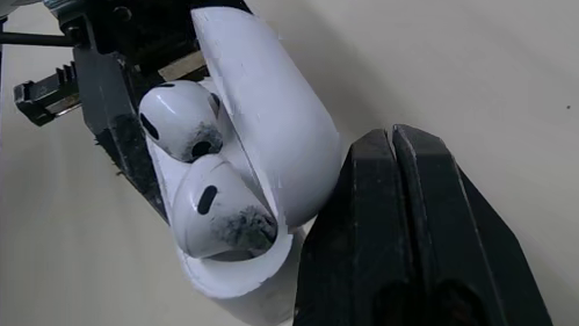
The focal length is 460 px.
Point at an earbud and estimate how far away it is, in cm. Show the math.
Pixel: (179, 113)
Edges: (178, 81), (182, 161)
Apparent size = √((182 - 178)² + (161 - 81)²) = 80 px
Physical size ≈ 1.5 cm
Distance from the camera = focal length · physical size / apparent size = 460 · 1.5 / 80 = 8.6 cm
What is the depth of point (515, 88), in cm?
23.9
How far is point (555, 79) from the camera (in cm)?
23.6
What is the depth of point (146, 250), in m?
0.245
